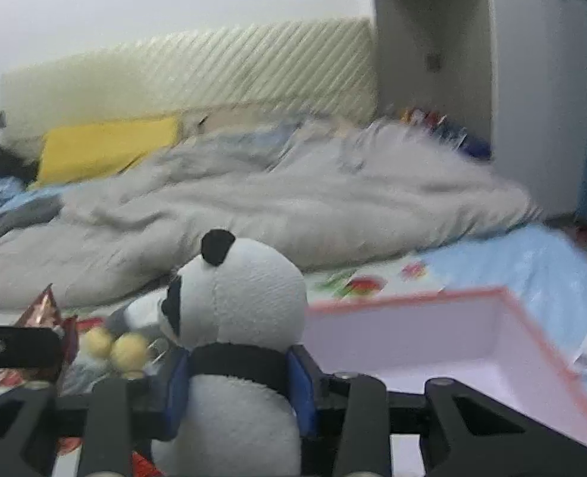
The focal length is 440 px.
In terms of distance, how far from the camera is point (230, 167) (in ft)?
3.89

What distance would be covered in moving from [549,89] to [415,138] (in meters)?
1.14

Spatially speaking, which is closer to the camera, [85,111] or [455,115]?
[85,111]

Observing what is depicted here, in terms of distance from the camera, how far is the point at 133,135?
184.7cm

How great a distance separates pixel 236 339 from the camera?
0.445ft

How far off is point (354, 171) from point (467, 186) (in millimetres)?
308

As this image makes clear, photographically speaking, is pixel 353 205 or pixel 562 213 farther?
pixel 562 213

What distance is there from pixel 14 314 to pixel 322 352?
2.046ft

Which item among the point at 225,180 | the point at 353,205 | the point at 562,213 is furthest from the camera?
the point at 562,213

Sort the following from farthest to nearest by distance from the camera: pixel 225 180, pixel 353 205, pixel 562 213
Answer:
1. pixel 562 213
2. pixel 225 180
3. pixel 353 205

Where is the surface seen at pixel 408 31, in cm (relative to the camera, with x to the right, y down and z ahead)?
(62.7, -107.4, 208.9)

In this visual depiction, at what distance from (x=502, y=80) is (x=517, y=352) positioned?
1717mm

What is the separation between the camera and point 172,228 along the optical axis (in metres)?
0.82

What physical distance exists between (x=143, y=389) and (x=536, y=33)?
230.4 centimetres

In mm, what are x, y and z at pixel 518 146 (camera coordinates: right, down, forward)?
(1132, -455, 1972)

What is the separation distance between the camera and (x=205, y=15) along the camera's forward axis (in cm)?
192.2

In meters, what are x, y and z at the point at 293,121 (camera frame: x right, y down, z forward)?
(0.007, -0.410, 1.518)

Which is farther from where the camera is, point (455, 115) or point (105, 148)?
point (455, 115)

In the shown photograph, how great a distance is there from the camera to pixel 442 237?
92.5 centimetres

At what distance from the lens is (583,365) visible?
1.753 feet

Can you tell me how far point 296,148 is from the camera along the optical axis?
1.30m

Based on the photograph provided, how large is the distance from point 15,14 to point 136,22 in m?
0.65

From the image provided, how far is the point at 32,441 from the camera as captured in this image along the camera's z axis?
0.06 metres
